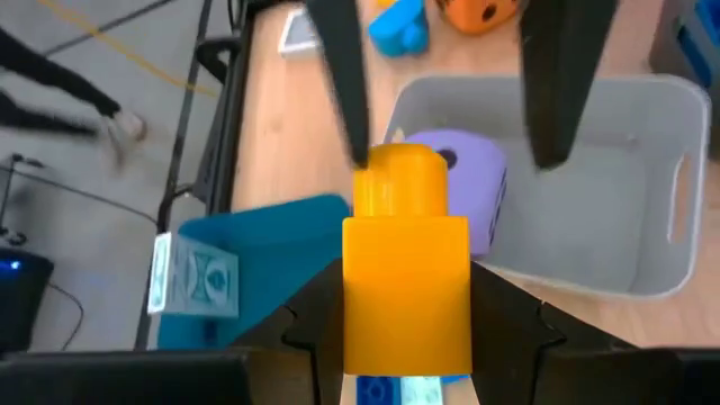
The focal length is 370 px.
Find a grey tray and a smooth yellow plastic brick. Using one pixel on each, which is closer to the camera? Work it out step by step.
Grey tray: at (630, 203), depth: about 27.3 cm
Smooth yellow plastic brick: at (406, 270), depth: about 8.6 cm
Compare the depths: 8.6 < 27.3
Closer: smooth yellow plastic brick
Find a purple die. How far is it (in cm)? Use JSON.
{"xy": [467, 185], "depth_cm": 24.2}
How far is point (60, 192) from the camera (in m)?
2.116
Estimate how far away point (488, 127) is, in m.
0.323
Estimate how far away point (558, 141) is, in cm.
7.8
